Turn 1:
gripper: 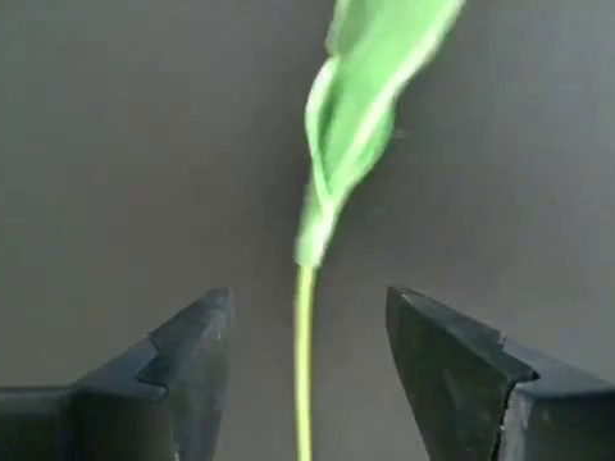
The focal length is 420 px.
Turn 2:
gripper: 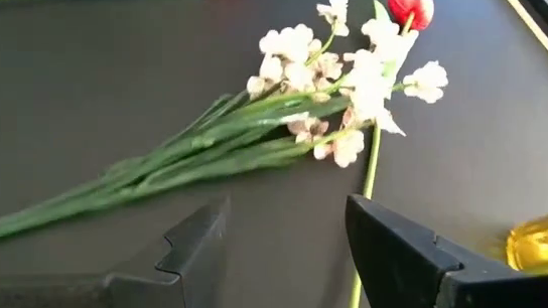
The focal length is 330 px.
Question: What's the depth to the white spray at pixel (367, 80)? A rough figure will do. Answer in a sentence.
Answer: The white spray at pixel (367, 80) appears at a camera distance of 0.20 m.

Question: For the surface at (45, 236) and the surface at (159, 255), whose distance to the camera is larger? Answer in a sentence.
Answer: Between the surface at (45, 236) and the surface at (159, 255), the one lying at greater depth is the surface at (45, 236).

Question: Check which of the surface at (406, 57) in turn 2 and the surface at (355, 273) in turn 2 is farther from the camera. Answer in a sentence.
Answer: Seen from the camera, of the surface at (406, 57) in turn 2 and the surface at (355, 273) in turn 2 the further one is the surface at (406, 57) in turn 2.

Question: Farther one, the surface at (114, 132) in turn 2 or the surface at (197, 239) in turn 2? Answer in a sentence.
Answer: Between the surface at (114, 132) in turn 2 and the surface at (197, 239) in turn 2, the greater distance from the camera belongs to the surface at (114, 132) in turn 2.

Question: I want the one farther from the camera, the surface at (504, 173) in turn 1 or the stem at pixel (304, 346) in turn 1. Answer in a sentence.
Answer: Between the stem at pixel (304, 346) in turn 1 and the surface at (504, 173) in turn 1, the one that lies farther from the camera is the stem at pixel (304, 346) in turn 1.

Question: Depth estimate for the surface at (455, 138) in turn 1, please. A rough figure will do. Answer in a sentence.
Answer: The camera sees the surface at (455, 138) in turn 1 at a depth of 0.12 m.

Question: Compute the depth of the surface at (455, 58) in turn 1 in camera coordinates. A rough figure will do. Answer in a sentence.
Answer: The camera is separated from the surface at (455, 58) in turn 1 by 0.11 m.

